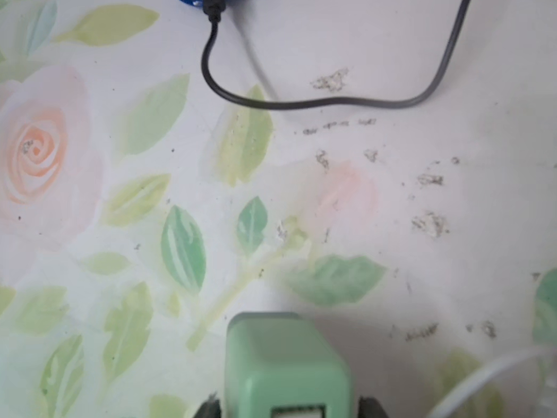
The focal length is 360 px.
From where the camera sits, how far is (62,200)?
0.180 metres

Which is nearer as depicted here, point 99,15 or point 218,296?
point 218,296

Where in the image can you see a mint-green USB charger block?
(284,357)

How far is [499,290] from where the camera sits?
11.9 centimetres

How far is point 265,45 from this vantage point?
0.553 ft

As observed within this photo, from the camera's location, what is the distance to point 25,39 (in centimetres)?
21.7

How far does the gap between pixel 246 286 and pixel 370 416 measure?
0.235 feet

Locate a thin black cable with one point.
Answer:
[339, 103]

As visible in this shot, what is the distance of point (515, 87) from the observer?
0.133 meters

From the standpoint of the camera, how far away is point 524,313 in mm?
116

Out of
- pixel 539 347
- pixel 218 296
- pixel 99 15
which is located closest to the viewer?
pixel 539 347

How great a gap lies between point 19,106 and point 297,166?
0.166 metres

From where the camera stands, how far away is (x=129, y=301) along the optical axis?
15.7cm

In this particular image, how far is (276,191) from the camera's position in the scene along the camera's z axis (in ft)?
0.492

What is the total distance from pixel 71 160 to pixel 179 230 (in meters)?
0.074

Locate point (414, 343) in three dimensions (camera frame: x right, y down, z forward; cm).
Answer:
(4.8, 4.4, 12.2)

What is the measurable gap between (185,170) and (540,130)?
143 millimetres

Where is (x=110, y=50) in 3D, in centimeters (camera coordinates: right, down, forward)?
(-9.0, -7.9, 19.5)

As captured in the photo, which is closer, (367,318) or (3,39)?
(367,318)
